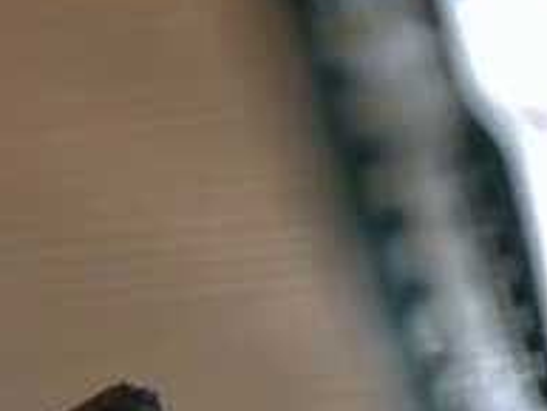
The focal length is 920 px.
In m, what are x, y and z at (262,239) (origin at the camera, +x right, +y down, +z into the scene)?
(-0.002, 0.008, 0.240)

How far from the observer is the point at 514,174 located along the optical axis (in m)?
0.214

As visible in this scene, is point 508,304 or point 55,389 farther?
point 55,389

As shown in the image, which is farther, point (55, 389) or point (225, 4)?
point (55, 389)

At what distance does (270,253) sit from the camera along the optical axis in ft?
0.789

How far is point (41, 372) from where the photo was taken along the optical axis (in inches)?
10.65

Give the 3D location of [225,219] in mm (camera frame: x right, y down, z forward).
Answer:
(-11, 3, 241)

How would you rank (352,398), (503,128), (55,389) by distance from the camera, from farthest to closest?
(55,389) → (352,398) → (503,128)

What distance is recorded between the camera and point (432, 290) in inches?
9.07

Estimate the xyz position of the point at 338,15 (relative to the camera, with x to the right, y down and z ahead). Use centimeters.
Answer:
(1.5, -4.4, 21.6)

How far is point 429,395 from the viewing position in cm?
24.0

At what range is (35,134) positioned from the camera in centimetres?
24.9

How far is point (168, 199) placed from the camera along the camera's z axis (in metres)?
0.244

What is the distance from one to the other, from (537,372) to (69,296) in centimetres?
12.2

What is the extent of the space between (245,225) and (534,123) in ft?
0.253

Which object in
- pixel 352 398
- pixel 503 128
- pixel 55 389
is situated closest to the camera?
pixel 503 128

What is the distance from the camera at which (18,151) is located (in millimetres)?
252

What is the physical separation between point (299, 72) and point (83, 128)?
5.7cm

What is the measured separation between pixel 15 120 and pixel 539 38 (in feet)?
0.432

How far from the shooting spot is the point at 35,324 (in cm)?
26.6

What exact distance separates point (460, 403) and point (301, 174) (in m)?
0.072

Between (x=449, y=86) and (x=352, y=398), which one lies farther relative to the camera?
(x=352, y=398)

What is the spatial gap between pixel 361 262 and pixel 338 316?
0.016 metres
